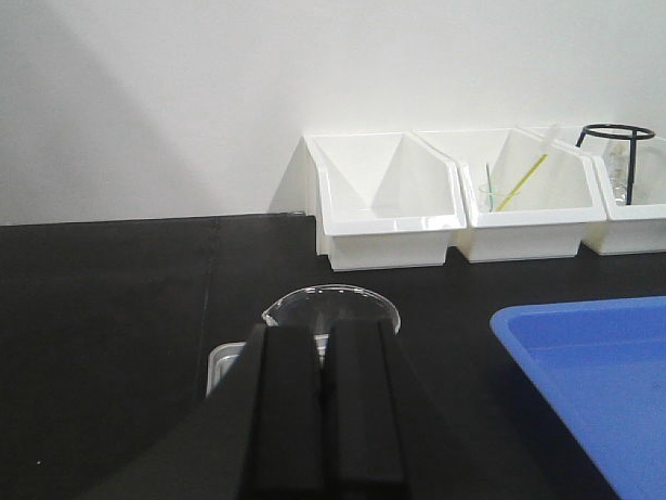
The scene depth at the point at (50,298) is 536 mm.
The distance from the camera to the point at (164,433) is 368 mm.
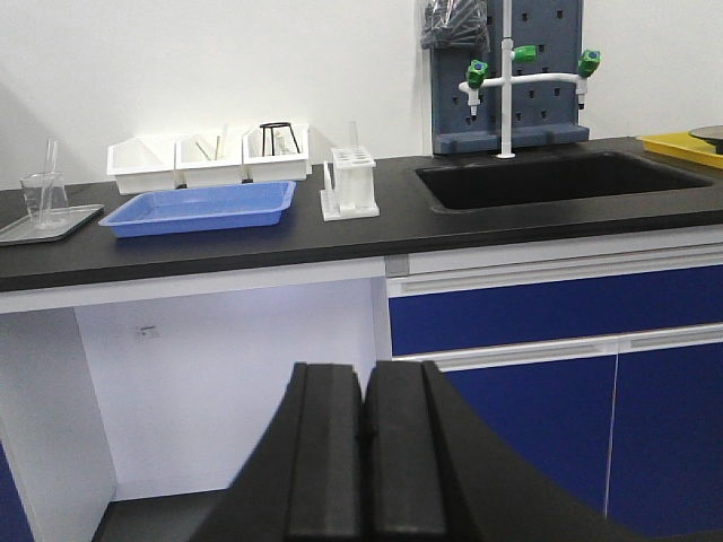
The scene depth at the point at (512,182) is 1388 mm.
The distance from the camera to the point at (193,317) is 1283 mm.
